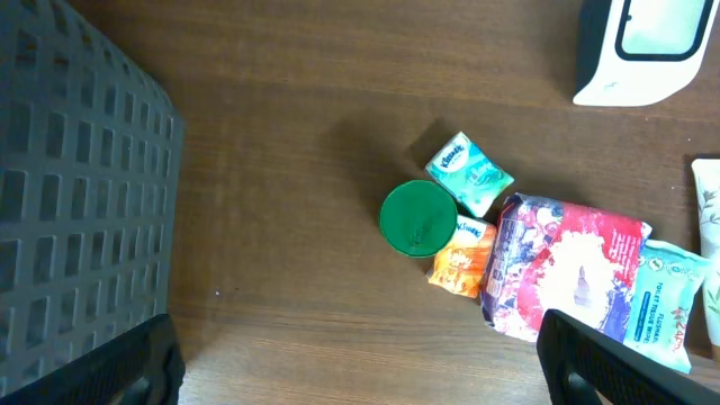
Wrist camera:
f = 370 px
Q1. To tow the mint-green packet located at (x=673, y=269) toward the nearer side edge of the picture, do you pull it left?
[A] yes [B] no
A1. B

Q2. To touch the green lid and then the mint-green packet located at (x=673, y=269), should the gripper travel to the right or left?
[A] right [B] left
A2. A

